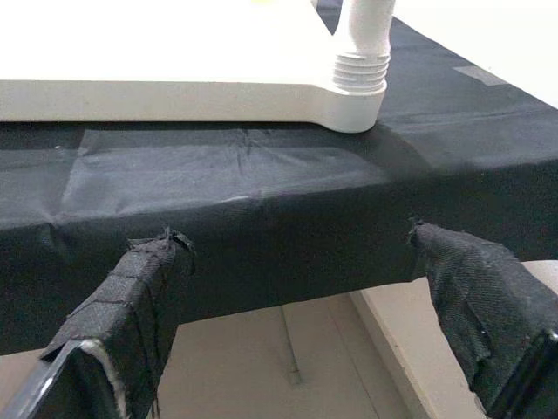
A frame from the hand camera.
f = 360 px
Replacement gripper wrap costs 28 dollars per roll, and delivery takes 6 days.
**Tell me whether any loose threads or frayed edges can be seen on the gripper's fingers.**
Yes, the wrapping on the fingers is frayed at the tips.

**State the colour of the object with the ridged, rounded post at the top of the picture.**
It is white.

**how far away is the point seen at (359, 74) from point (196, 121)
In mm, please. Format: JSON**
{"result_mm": 137}

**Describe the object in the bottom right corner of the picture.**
It is a gripper finger wrapped in dark fabric.

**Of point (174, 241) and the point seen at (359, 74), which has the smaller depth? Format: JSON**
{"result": "point (174, 241)"}

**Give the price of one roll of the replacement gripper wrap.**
28 dollars

